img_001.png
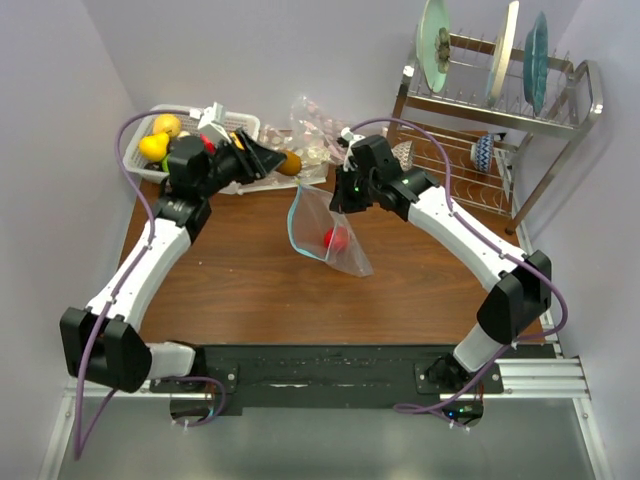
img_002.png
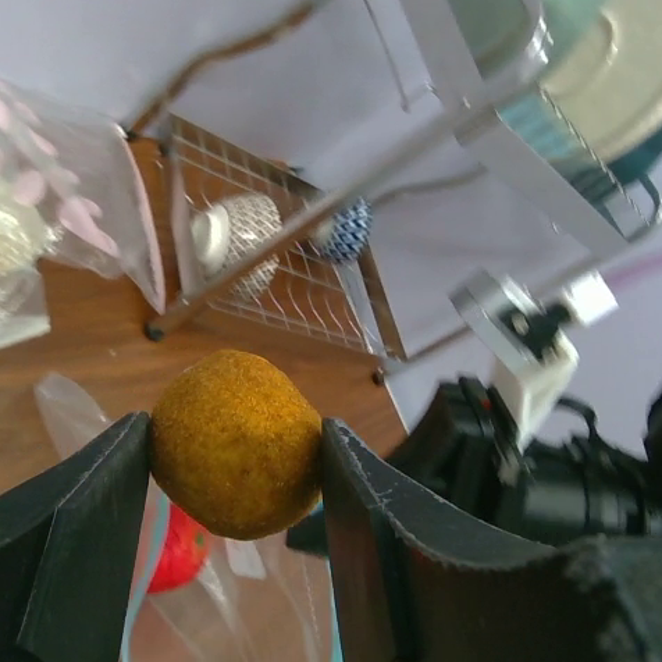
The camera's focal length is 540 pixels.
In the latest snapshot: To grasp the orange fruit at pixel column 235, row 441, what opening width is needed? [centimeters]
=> Around 4.9cm, I'd say.
